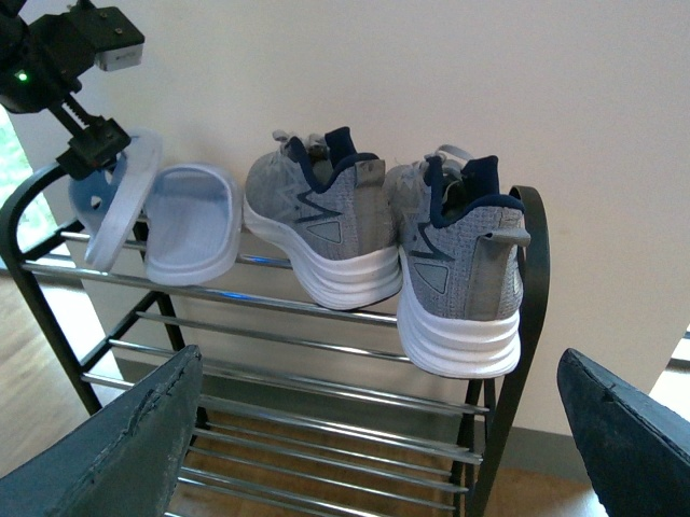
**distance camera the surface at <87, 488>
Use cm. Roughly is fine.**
Around 6 cm.

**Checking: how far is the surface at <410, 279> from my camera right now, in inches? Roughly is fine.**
12 in.

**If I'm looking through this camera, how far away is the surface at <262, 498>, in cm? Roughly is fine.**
Close to 75 cm.

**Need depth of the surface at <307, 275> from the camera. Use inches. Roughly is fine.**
It's roughly 14 in from the lens.

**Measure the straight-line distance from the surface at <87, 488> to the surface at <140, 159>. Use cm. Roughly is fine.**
Close to 40 cm.

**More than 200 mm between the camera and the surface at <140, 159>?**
yep

